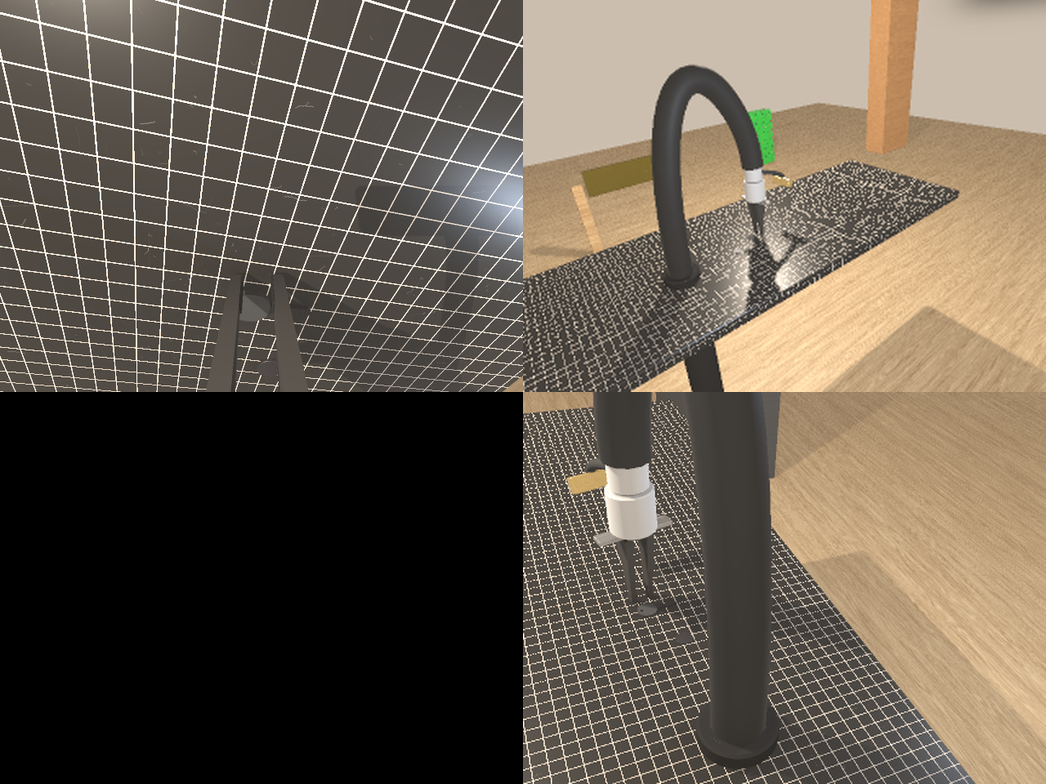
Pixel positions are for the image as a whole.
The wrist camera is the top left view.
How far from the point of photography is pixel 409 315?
17.5 cm

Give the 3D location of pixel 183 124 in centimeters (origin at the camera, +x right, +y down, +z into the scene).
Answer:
(-3.4, -3.2, 11.1)

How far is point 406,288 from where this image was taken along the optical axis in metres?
0.162

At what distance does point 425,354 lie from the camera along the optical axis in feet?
0.646

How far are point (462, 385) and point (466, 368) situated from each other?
0.026 metres

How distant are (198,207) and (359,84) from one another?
0.309 feet

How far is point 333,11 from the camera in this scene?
9.3cm

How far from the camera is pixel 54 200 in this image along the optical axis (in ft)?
0.418

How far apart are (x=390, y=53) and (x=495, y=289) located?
0.552ft

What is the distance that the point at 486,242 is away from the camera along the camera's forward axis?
0.146 m

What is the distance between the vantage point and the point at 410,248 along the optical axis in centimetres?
14.7

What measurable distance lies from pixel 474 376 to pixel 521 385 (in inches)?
92.25

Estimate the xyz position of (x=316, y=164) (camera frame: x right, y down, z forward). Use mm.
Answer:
(27, -15, 121)

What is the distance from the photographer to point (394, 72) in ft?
0.339
